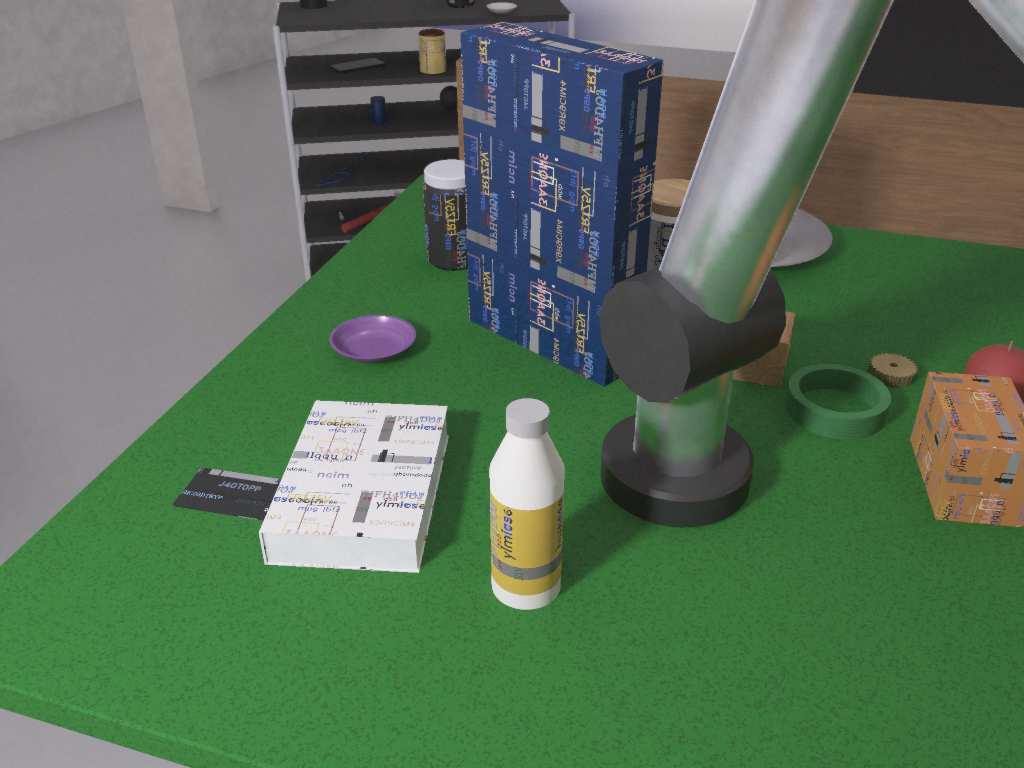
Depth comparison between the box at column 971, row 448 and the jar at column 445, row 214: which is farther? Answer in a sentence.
The jar sits farther back.
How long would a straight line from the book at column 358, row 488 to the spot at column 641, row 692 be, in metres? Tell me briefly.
approx 0.283 metres
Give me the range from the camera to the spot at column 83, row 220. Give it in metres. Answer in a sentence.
The camera is 3.479 metres from the spot at column 83, row 220.
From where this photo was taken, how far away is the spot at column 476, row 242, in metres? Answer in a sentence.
It's about 1.053 metres away.
